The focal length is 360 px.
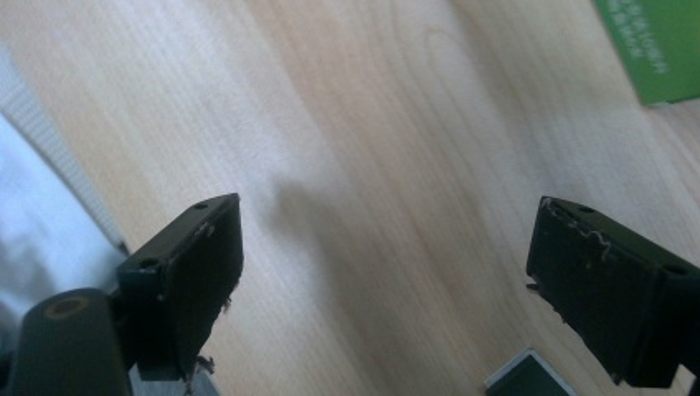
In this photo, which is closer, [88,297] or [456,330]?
[88,297]

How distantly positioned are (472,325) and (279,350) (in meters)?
0.069

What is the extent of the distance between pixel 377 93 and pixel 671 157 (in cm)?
9.7

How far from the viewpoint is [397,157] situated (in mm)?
120

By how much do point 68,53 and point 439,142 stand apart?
5.12 inches

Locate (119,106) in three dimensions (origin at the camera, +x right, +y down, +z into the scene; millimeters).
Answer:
(-79, -31, 123)

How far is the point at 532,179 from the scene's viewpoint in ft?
0.387

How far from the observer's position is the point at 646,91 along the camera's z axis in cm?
11.0

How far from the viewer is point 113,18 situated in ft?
0.394

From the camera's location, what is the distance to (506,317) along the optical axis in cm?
12.3

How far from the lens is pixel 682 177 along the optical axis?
0.115m

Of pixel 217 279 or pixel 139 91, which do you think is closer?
pixel 217 279

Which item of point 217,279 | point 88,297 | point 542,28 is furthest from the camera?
point 542,28

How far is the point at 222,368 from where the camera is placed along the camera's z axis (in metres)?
0.130

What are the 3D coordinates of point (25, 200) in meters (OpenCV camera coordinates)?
(-0.163, 0.001, 0.179)

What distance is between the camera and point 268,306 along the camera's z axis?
127mm

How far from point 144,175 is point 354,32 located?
8.7 centimetres

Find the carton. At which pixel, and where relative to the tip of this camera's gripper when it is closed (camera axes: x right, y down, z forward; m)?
[656,50], offset (0.079, -0.049, -0.010)
